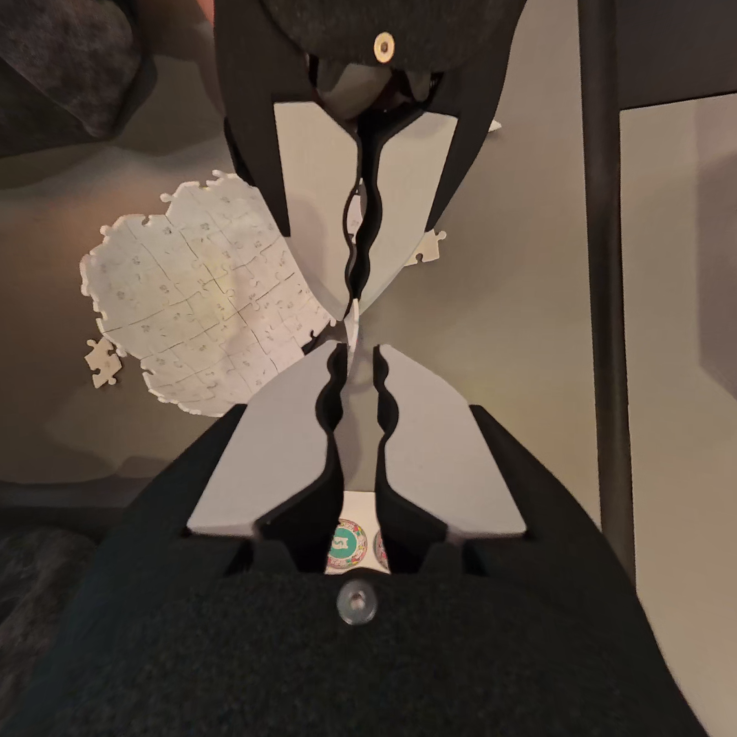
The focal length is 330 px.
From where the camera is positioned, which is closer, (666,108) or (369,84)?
(369,84)

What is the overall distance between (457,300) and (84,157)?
30.8 centimetres

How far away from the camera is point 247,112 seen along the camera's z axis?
9.8cm

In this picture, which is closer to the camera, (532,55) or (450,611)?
(450,611)

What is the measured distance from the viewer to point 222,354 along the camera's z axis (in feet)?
0.783

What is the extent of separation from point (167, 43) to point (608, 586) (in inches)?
15.10

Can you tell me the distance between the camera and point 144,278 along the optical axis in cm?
20.0

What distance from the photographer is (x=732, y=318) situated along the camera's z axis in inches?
9.61

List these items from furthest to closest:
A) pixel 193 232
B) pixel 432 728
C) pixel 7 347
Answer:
pixel 7 347
pixel 193 232
pixel 432 728

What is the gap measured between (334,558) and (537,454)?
0.185 metres

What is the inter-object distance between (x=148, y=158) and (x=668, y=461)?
459 mm

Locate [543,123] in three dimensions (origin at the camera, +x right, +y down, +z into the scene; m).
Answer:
(0.123, -0.172, 0.239)

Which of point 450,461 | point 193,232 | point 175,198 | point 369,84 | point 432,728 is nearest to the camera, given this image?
point 432,728

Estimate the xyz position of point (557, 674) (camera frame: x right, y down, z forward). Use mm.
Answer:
(24, 40, 42)

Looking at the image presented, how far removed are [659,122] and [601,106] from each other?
0.135 ft

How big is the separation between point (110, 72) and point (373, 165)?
0.235 m

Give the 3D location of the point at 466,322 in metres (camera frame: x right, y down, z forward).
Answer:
(0.073, -0.034, 0.252)

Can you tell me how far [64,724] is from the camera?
3.6 centimetres

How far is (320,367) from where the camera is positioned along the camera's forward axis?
10.9 cm

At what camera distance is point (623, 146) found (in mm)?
238

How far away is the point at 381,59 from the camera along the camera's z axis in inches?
3.79

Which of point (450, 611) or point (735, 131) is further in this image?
point (735, 131)

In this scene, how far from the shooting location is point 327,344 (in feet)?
0.399
